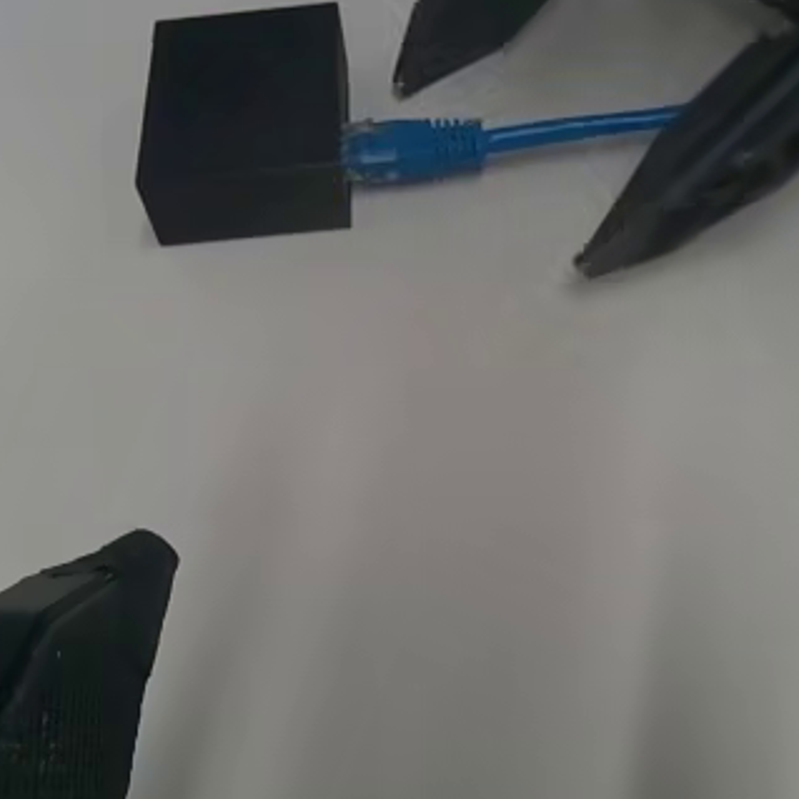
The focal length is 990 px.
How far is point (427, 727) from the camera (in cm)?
16.0
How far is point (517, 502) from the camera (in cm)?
17.9
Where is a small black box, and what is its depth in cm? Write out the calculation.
Position in the image: (249, 101)
Edges: (144, 134), (346, 114)
Size in the image = √((346 - 144)² + (134 - 114)²) = 203 px
Actual size ≈ 4.3 cm
Distance from the camera = focal length · actual size / size in the image = 990 · 4.3 / 203 = 21.0 cm
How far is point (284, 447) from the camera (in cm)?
18.7
